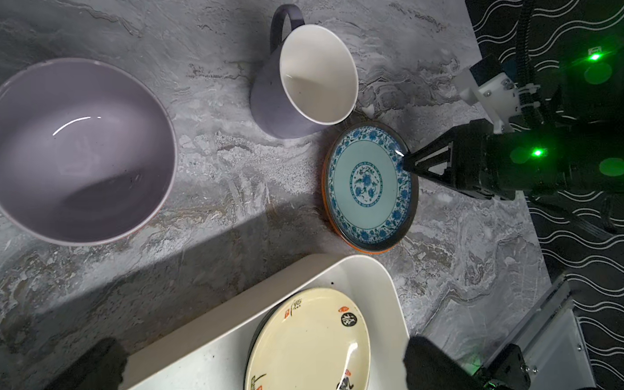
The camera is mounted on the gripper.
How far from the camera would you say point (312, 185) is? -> about 36.5 centimetres
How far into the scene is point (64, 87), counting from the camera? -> about 17.8 centimetres
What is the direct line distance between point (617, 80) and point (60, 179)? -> about 43.6 centimetres
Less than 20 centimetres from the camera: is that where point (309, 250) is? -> no
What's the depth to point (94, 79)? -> about 18.3 centimetres
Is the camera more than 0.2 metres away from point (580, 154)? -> yes
